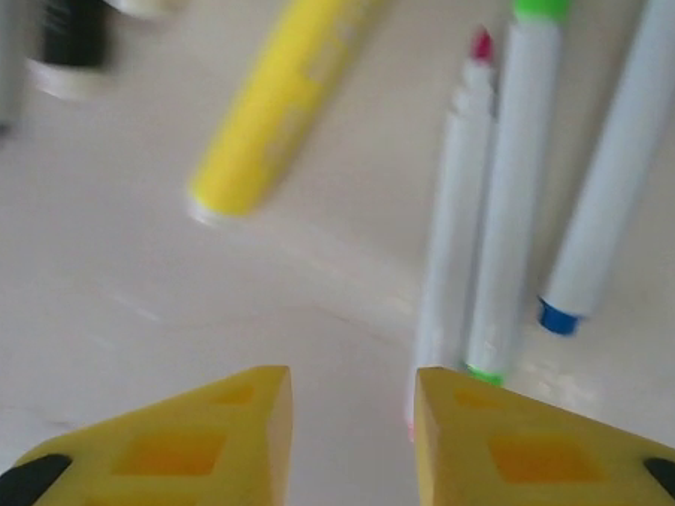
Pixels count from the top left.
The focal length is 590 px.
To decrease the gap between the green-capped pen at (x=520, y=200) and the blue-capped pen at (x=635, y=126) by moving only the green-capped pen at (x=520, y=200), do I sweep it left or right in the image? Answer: right
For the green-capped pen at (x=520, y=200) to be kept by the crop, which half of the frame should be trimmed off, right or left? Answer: left
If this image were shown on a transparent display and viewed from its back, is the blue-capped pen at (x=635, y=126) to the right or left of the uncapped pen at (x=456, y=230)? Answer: left
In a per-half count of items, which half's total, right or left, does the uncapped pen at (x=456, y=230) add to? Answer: right
